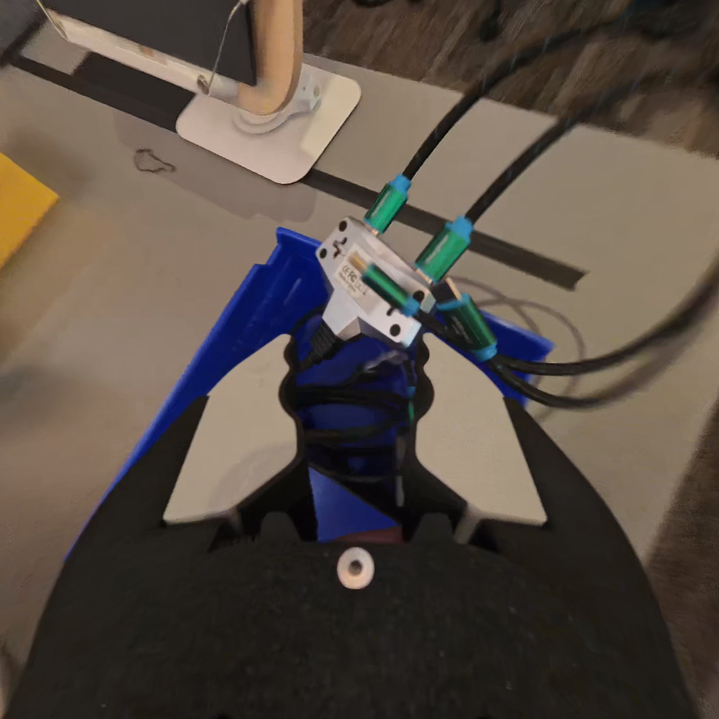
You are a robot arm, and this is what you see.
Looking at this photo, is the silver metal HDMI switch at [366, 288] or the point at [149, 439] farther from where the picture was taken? The point at [149, 439]
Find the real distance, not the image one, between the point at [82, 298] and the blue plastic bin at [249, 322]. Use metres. 0.298 m
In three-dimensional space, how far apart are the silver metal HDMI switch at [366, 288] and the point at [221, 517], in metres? 0.120 m
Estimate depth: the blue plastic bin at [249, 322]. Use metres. 0.247 m
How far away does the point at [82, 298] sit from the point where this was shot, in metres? 0.382 m
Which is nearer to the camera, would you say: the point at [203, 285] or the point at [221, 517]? The point at [221, 517]
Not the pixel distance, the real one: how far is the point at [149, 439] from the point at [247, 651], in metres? 0.221 m
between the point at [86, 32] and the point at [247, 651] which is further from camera The point at [86, 32]
